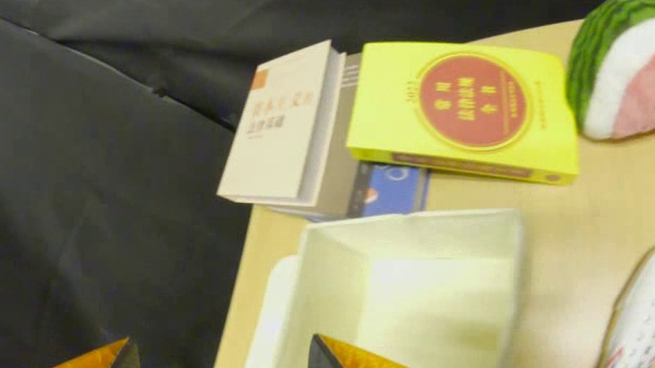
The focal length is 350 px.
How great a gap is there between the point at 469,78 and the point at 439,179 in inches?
6.05

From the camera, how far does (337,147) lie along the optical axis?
450 millimetres

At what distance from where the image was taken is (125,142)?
689 mm

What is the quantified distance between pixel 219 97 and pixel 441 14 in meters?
0.525

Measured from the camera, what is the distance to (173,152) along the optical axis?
30.30 inches

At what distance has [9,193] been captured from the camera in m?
0.517

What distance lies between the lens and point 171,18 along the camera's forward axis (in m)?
0.534

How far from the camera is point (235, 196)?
49.5 cm

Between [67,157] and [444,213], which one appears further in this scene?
[67,157]

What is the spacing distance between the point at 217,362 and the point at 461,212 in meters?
0.506

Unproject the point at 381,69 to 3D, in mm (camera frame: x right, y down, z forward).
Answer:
(77, -165, 423)

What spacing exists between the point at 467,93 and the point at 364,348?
1.206ft

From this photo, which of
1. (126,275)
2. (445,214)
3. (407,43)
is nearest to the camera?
(445,214)

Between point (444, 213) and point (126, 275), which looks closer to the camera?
point (444, 213)

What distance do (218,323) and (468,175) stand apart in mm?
808

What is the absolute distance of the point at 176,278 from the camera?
0.790m

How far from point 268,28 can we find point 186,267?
2.201 feet

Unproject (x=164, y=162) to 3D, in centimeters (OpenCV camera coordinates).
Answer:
(-38.1, -6.1, 75.7)

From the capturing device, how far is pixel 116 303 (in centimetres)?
68.2

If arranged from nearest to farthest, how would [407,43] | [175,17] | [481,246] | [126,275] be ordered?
1. [481,246]
2. [407,43]
3. [175,17]
4. [126,275]

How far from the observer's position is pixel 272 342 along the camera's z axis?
479 mm

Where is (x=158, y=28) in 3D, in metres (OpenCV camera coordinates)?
(-0.303, -0.353, 0.551)
